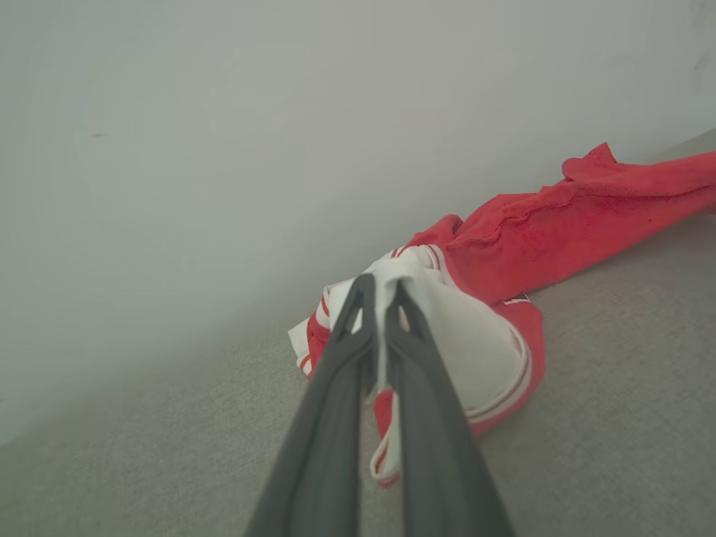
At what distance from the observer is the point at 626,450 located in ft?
0.541

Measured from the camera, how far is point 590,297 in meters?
0.247

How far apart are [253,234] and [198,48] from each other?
0.653 feet

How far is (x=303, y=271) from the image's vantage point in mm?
493

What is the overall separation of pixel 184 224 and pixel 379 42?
0.959 feet

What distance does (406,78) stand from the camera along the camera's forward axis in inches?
15.35

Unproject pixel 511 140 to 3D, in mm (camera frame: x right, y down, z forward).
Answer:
(202, -169, 453)

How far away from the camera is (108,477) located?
255mm

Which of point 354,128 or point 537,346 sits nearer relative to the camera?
point 537,346

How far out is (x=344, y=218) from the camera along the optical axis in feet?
1.524

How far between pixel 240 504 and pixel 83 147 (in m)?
0.360

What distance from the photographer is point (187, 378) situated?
32.0 cm

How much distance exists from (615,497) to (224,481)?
0.688ft

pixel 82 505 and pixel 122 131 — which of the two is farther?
pixel 122 131

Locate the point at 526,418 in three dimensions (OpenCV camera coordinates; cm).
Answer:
(9.3, 8.4, 19.4)

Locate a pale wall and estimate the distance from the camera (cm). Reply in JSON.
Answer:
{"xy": [221, 112], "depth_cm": 37.7}

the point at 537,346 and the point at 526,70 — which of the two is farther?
the point at 526,70

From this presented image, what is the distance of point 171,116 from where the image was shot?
14.62 inches
